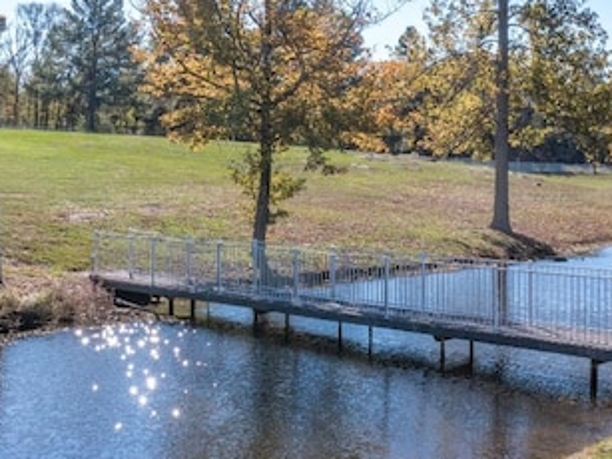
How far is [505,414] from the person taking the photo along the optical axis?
13396mm

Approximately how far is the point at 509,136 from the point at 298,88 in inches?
558

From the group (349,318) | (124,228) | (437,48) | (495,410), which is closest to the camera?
(495,410)

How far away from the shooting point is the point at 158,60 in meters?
21.5

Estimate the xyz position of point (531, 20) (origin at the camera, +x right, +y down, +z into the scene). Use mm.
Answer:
(7493, -6963, 30694)

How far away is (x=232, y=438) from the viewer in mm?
11963

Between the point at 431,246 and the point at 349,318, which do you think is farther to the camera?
the point at 431,246

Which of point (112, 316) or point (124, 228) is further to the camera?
point (124, 228)

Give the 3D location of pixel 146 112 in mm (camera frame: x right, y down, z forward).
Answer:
(-13260, -9684, 74874)

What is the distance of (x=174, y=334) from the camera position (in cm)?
1840

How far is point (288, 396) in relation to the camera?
1411 centimetres

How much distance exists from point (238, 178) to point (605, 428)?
12.3 m

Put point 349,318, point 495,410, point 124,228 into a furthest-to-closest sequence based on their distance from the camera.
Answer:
point 124,228 → point 349,318 → point 495,410

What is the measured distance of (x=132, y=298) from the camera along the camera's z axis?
20.8 metres

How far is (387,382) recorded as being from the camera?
15.1 m

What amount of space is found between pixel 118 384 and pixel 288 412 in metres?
2.96

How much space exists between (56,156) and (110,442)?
29.8 m

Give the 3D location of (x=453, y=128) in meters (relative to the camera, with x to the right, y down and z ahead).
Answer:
(5.05, -3.48, 31.71)

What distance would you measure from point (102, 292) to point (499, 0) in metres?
17.6

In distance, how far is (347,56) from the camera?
21048 mm

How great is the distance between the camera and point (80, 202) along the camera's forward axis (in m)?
28.4

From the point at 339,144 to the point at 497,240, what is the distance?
12.6 metres

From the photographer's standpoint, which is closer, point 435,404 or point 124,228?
point 435,404
